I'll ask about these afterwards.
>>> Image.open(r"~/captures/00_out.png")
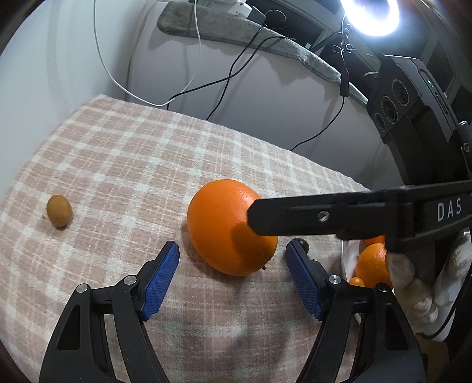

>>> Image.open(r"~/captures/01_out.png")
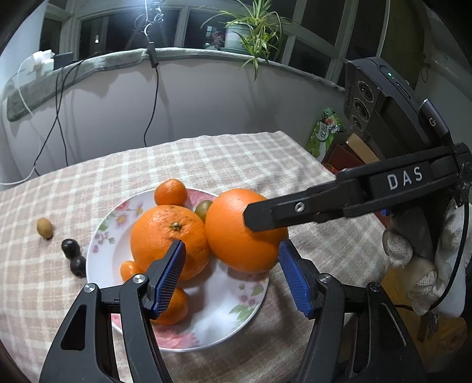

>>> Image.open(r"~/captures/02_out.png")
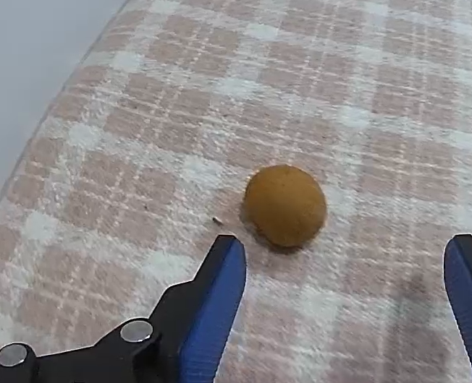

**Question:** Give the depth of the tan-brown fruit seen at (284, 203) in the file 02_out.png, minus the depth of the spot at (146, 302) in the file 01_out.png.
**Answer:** 7.2 centimetres.

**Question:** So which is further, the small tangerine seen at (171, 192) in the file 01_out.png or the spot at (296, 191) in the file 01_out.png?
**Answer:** The spot at (296, 191) in the file 01_out.png.

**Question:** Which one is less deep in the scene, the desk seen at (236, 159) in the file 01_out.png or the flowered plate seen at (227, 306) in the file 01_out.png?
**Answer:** The flowered plate.

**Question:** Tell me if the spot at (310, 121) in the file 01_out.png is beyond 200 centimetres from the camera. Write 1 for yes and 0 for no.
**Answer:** 0

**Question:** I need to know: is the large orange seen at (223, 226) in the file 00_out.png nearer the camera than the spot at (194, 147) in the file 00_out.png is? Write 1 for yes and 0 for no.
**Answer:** 1

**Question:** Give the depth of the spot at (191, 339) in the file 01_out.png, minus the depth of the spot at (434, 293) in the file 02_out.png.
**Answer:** -3.3 centimetres.

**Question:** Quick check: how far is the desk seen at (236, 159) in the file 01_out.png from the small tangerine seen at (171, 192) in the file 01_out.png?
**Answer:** 18.8 centimetres.

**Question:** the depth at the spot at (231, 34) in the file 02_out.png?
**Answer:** 19.5 centimetres.

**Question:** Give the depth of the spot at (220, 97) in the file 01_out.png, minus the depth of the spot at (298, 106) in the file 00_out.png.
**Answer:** 7.8 centimetres.

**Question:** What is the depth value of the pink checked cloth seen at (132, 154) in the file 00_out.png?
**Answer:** 17.6 centimetres.

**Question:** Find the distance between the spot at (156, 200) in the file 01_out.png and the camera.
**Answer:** 18.1 centimetres.

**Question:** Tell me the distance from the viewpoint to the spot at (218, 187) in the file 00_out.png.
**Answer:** 12.4 centimetres.

